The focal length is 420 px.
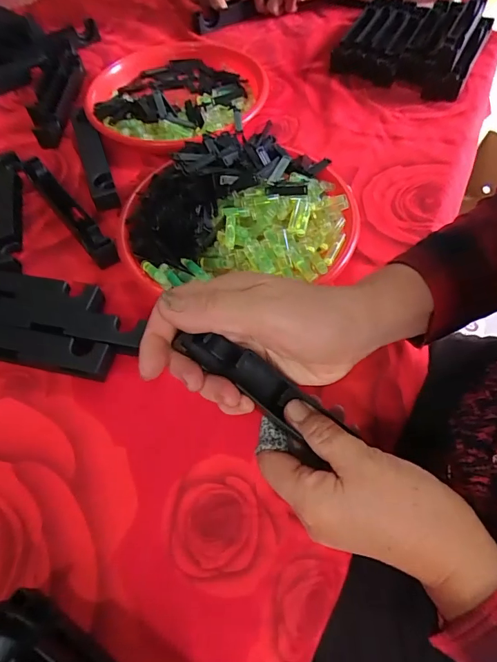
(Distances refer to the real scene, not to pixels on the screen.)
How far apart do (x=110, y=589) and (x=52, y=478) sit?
0.103 metres

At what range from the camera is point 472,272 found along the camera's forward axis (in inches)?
10.52

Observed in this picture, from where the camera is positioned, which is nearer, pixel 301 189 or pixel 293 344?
pixel 293 344

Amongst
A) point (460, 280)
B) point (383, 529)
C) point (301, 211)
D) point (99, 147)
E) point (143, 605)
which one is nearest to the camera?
point (383, 529)

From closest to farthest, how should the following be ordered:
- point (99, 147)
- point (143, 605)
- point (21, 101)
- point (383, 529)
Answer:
point (383, 529), point (143, 605), point (99, 147), point (21, 101)

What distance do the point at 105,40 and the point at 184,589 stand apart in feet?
2.622

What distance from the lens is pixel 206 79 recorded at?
0.645 m

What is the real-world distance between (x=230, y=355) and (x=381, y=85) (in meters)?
0.568

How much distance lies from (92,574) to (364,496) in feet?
0.728

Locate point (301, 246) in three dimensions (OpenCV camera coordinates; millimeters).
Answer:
(55, -86, 430)

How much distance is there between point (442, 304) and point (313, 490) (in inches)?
5.63

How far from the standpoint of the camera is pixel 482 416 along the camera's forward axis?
344mm

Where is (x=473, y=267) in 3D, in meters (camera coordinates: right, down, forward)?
(0.143, -0.040, 0.266)

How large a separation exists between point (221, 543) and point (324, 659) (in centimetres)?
13.5

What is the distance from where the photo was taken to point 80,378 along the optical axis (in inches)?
15.67

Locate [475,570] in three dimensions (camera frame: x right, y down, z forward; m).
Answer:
(0.114, 0.120, 0.211)

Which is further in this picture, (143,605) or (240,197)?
(240,197)

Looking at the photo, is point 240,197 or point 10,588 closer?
point 10,588

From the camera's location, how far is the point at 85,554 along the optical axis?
1.064ft

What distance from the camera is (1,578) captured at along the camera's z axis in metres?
0.319

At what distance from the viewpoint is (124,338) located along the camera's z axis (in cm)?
39.2

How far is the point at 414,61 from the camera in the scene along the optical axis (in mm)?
624

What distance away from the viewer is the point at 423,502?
22.2 centimetres
